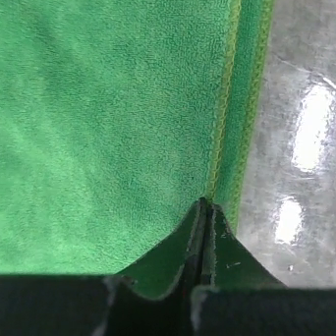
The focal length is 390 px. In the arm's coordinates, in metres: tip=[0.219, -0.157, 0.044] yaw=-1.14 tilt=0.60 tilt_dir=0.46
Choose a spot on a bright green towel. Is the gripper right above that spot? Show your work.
Bright green towel: at (60, 77)
Going straight down, the gripper lands at: (213, 188)
Offset right in the picture ≈ -0.067 m
Offset up in the picture ≈ 0.049 m
Picture right, in the arm's axes = (cos(yaw), sin(yaw)) = (cos(-1.14), sin(-1.14)) = (0.418, -0.909)
Picture up, in the arm's axes = (-sin(yaw), cos(yaw)) = (0.909, 0.418)
Move = offset right × picture right + offset up × picture up = -0.067 × (0.418, -0.909) + 0.049 × (0.909, 0.418) = (0.017, 0.081) m
Goal = tip + move = (0.219, -0.157) + (0.017, 0.081) = (0.236, -0.076) m
Length of the move = √(0.017² + 0.081²) = 0.083 m
Lined up (within 0.02 m)? 0.083 ≥ 0.02, so no
